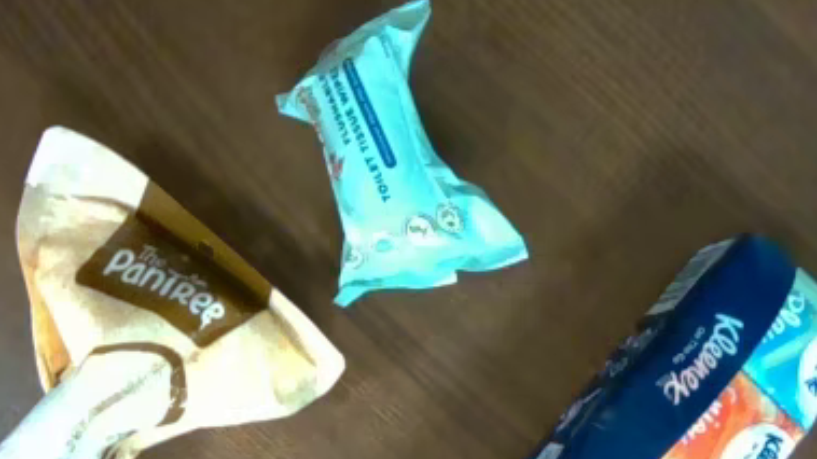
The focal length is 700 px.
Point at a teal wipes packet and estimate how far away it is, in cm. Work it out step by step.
Pixel: (425, 231)
Opposite edges: (338, 41), (435, 286)
Apparent size = √((435 − 338)² + (286 − 41)²) = 264 px
Physical size ≈ 11.0 cm
Distance = focal length × physical size ÷ apparent size = 700 × 11.0 ÷ 264 = 29.2 cm
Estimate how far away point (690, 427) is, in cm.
28.0
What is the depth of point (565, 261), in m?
0.341
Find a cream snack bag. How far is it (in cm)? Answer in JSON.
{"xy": [182, 352], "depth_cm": 27.1}
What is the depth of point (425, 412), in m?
0.324
